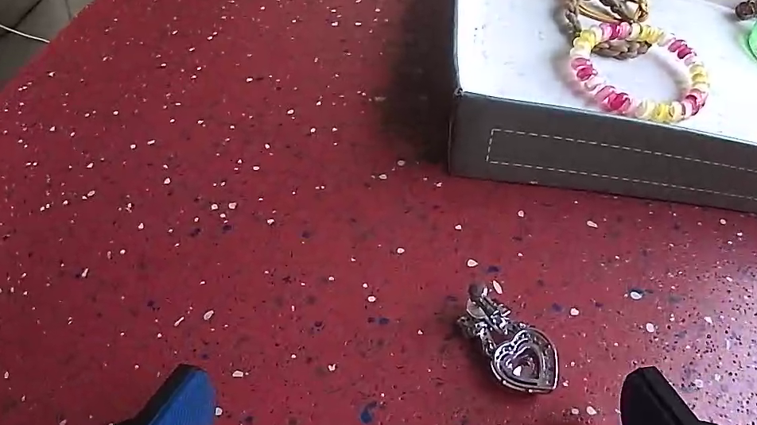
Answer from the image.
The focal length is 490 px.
Measured from the camera's view, what's the offset of the tray seen at [524, 124] from the small silver brooch seen at [520, 353] in left/right, up/down and forward/back?
0.2 in to the right / 2.6 in up / 0.7 in forward
Is the small silver brooch too wide to fit between gripper fingers that open to 1 in? (Y/N)
N
